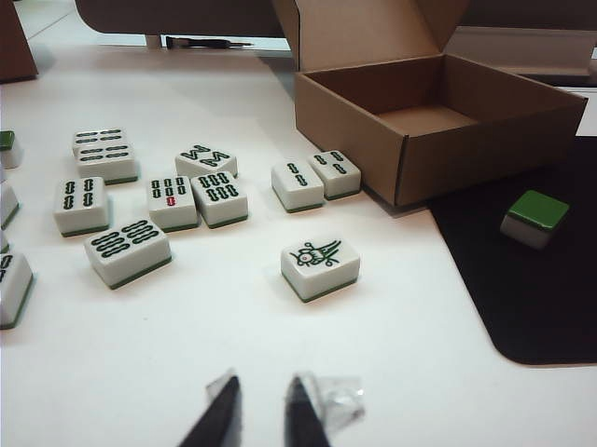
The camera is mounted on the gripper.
Operator: To grasp the white-faced tile at column 319, row 268, what opening width is needed? Round it. Tell me briefly.
Robot: Roughly 2 inches.
Operator: Give me the direct distance from the box at column 438, row 131 to the white-faced tile at column 319, row 268. Round it. Tell me briefly.
Robot: Looks like 5 inches.
Operator: Which of the box at column 438, row 131 and the white-faced tile at column 319, row 268 is the camera farther from? Answer in a sentence.
Robot: The box lies farther out.
